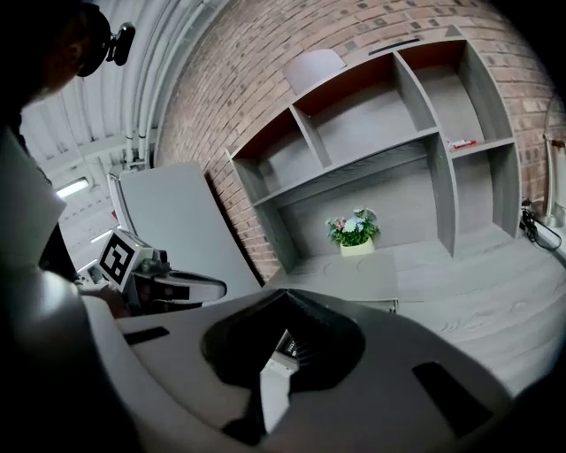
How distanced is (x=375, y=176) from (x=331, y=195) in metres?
0.170

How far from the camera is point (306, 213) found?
57.0 cm

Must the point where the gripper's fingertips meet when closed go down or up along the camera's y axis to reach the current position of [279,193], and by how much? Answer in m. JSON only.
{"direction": "up", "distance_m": 0.160}

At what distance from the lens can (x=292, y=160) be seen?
1.654ft

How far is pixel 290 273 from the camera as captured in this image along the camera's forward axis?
1.900ft

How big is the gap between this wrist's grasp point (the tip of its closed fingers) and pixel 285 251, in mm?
515

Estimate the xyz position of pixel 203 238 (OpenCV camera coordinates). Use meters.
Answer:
(-0.489, 0.076, 0.721)

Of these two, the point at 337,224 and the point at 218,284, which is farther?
the point at 337,224

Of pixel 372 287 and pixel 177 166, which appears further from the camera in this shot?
pixel 177 166

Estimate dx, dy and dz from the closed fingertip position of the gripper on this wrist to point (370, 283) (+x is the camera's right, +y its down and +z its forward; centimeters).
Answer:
(21.6, 8.9, 17.6)

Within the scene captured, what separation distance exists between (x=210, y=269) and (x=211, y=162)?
69.5cm

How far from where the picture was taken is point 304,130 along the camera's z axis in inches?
12.24

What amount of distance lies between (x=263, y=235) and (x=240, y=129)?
1.980 ft

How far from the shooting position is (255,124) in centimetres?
52.4

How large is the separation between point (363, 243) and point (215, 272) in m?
0.787

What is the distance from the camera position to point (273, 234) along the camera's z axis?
1.918ft

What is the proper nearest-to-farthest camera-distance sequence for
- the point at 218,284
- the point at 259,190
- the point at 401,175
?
the point at 218,284 → the point at 401,175 → the point at 259,190

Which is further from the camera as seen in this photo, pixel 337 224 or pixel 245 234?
pixel 245 234

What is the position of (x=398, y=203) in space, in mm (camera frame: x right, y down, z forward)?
(376, -76, 367)

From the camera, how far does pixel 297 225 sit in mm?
619

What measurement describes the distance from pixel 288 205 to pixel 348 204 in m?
0.255

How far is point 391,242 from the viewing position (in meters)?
0.426

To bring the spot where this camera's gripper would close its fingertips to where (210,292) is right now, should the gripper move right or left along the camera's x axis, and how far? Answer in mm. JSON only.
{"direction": "left", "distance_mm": 100}

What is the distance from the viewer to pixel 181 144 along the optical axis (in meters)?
0.929

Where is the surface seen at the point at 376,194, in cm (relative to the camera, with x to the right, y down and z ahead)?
(30.5, -10.7, 39.5)

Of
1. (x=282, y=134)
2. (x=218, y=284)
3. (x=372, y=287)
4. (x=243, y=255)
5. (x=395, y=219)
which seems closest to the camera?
(x=218, y=284)

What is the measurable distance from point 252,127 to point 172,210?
1.985 ft
